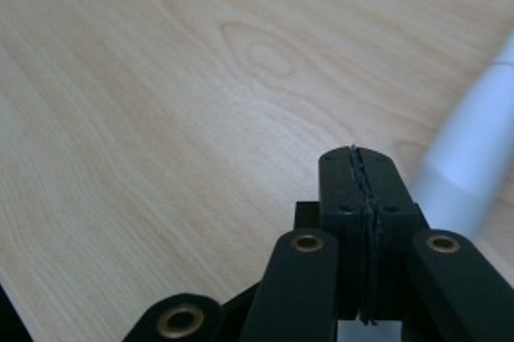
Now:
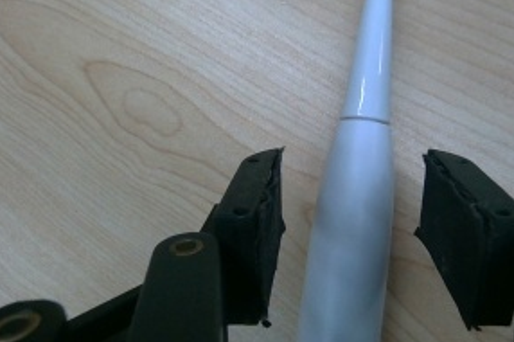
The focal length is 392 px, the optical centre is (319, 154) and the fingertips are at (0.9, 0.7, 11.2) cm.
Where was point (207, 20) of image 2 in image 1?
[330, 2]
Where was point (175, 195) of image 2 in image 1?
[277, 122]
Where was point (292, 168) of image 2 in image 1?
[387, 111]
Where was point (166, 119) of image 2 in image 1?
[280, 65]
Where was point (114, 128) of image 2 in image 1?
[235, 69]
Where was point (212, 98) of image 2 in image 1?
[323, 53]
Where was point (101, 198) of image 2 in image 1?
[210, 119]
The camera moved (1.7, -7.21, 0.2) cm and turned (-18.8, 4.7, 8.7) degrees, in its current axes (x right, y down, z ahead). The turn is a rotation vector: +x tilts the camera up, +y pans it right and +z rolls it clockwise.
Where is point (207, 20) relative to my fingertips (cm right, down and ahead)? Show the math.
Same point in image 1: (330, 2)
Lens distortion: small
Corrected for the turn = (330, 2) rotated by (18.8, -4.7, -8.7) degrees = (257, -173)
Shift in y = -173 - 20 = -193 px
Pixels from centre = -173 - 154 = -327 px
Depth = (focal length * move down - pixels from centre * move ahead) / shift = (392 * (-7.21) - (-327) * 0.2) / (-193) = (-2826.32 - (-65.4)) / (-193) = -2760.92 / (-193) = 14.3 cm
Right of the camera = (x - centre x) * depth / focal length = (207 - 319) * 14.3 / 392 = -4.1 cm
Down from the camera = (y - centre y) * depth / focal length = (20 - 154) * 14.3 / 392 = -4.9 cm
From the fingertips = (right, down, depth) - fingertips = (-4.1, -4.9, 14.3) - (0.9, 0.7, 11.2) = (-5.0, -5.6, 3.1) cm
Would closing now pinch that exact spot? no
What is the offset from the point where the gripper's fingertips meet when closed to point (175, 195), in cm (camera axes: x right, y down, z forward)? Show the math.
Same point in image 1: (277, 122)
Lens distortion: small
Corrected for the turn = (277, 122) rotated by (18.8, -4.7, -8.7) degrees = (224, -7)
Shift in y = -7 - 195 = -202 px
Pixels from centre = -7 - 154 = -161 px
Depth = (focal length * move down - pixels from centre * move ahead) / shift = (392 * (-7.21) - (-161) * 0.2) / (-202) = (-2826.32 - (-32.2)) / (-202) = -2794.12 / (-202) = 13.8 cm
Right of the camera = (x - centre x) * depth / focal length = (175 - 319) * 13.8 / 392 = -5.1 cm
Down from the camera = (y - centre y) * depth / focal length = (195 - 154) * 13.8 / 392 = 1.4 cm
From the fingertips = (right, down, depth) - fingertips = (-5.1, 1.4, 13.8) - (0.9, 0.7, 11.2) = (-6.0, 0.7, 2.6) cm
Would closing now pinch that exact spot? no
